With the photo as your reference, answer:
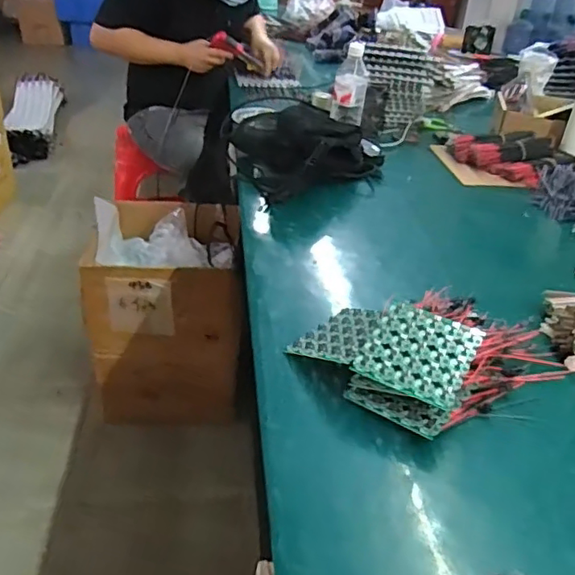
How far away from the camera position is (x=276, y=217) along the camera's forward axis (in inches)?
41.73

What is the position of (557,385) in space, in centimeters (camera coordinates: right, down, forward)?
(33.2, 12.0, 71.4)

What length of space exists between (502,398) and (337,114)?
0.887 meters

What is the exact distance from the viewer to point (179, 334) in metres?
1.439

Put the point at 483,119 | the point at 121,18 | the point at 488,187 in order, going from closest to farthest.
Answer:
the point at 488,187 → the point at 121,18 → the point at 483,119

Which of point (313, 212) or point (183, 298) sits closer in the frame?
point (313, 212)

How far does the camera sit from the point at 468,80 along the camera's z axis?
2.056m

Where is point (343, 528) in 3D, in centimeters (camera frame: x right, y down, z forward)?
(4.8, 20.6, 49.7)

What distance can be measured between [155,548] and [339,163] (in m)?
0.910

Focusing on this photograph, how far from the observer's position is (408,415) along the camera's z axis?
61.4 cm

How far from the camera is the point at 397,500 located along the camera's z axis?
0.526 metres

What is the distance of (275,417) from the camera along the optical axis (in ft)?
2.009

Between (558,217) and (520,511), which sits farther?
(558,217)

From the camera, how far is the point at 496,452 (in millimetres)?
615

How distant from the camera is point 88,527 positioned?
1259 mm

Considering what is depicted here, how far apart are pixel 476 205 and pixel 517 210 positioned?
79 millimetres

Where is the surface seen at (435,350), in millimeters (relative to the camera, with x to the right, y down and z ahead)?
(161, 69, 631)

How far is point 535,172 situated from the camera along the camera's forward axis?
130.9cm

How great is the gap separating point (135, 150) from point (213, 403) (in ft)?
3.677

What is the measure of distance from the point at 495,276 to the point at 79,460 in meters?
1.080

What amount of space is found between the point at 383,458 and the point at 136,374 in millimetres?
1068

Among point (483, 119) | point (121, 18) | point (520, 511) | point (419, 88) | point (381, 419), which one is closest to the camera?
point (520, 511)

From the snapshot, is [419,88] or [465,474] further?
[419,88]
